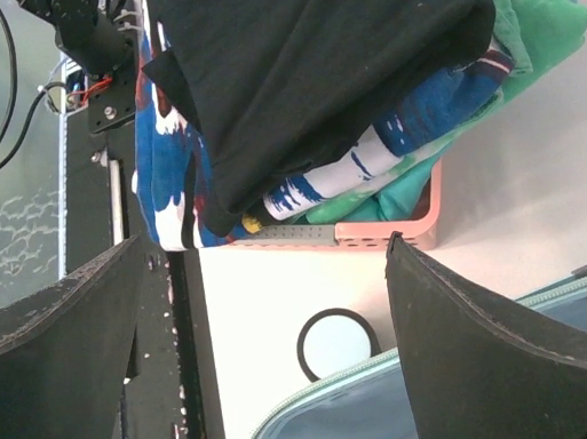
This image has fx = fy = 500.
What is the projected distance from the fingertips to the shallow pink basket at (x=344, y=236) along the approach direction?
~9.8 centimetres

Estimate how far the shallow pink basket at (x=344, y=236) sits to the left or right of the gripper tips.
right: 5.0 centimetres

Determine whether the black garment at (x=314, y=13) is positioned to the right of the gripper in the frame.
yep

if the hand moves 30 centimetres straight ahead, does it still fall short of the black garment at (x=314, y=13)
nope

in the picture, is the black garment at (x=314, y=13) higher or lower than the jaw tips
higher

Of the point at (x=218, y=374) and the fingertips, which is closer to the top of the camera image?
the fingertips

